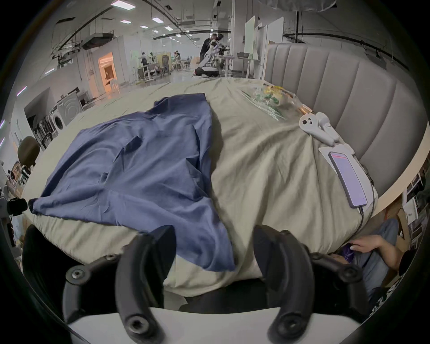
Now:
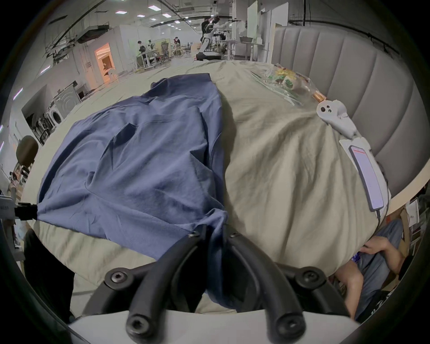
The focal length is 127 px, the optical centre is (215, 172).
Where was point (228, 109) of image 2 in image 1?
[218, 126]
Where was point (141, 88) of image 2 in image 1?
[144, 104]
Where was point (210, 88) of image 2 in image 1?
[204, 108]
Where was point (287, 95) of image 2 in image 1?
[272, 112]
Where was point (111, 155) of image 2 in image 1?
[122, 160]
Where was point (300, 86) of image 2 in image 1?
[286, 101]
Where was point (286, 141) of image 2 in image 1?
[264, 151]
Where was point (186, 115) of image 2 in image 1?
[184, 131]
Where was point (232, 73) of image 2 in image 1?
[225, 92]
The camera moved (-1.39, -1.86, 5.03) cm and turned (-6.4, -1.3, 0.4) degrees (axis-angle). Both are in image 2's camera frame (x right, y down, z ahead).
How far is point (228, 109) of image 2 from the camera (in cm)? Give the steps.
In image 1: (218, 126)
Lens distortion: too large to triangulate
Estimated depth ≈ 24.5 cm
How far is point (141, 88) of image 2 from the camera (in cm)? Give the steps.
In image 1: (144, 104)
Lens distortion: too large to triangulate
Estimated depth ≈ 38.2 cm
